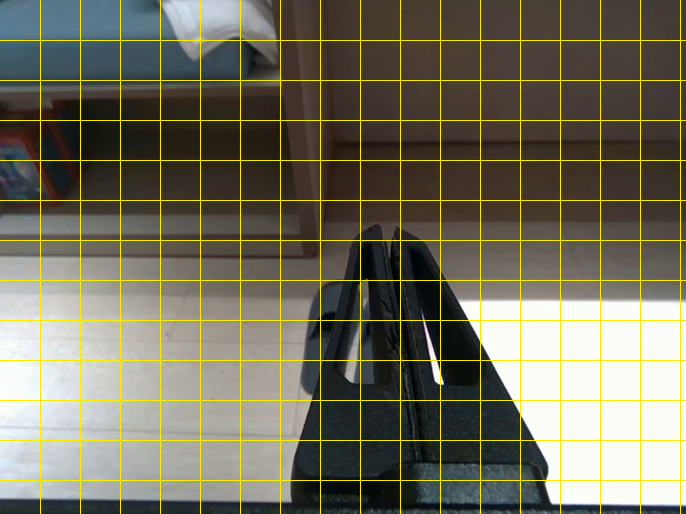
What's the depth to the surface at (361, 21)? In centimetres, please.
122.2 centimeters
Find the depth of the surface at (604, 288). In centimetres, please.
99.2 centimeters
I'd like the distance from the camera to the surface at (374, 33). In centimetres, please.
124.0 centimeters
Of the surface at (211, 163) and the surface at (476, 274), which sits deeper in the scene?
the surface at (211, 163)
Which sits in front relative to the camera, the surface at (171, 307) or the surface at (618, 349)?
the surface at (618, 349)
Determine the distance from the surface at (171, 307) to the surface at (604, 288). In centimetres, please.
95.1 centimeters
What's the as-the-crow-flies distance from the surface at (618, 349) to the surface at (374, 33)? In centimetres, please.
97.5 centimeters
